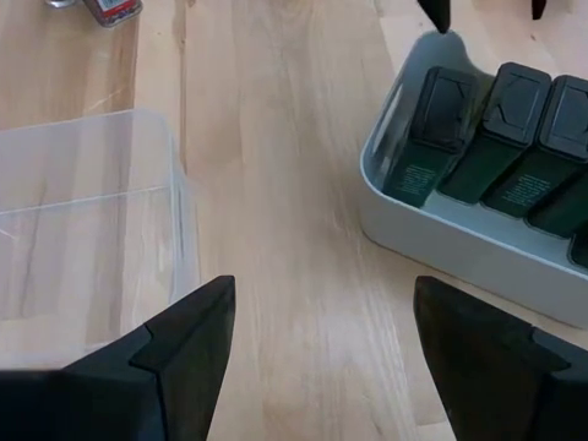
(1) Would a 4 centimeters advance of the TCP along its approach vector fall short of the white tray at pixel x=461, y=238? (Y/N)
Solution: Y
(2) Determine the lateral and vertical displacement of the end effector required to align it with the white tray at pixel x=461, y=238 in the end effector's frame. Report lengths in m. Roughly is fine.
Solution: Move 0.08 meters right and 0.03 meters down.
